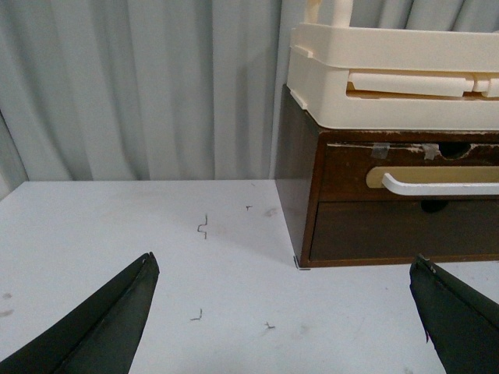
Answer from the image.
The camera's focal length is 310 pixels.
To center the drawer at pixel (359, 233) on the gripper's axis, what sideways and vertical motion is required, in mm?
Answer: To line the gripper up with the drawer at pixel (359, 233) in its own frame, it should move 146 millimetres right and 197 millimetres down.
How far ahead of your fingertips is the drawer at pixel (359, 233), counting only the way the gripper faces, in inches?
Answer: The drawer at pixel (359, 233) lies ahead of the gripper tips, along the gripper axis, by 10.5 inches.
